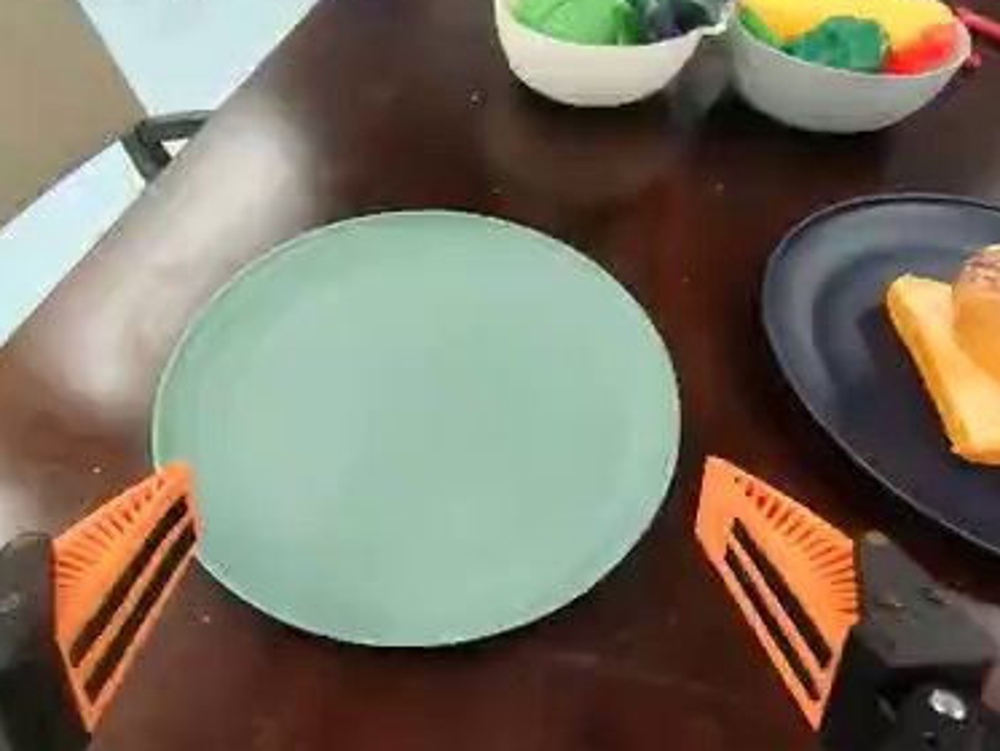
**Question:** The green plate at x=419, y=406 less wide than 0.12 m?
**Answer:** no

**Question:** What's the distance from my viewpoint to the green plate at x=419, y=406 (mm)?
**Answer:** It's about 328 mm away.

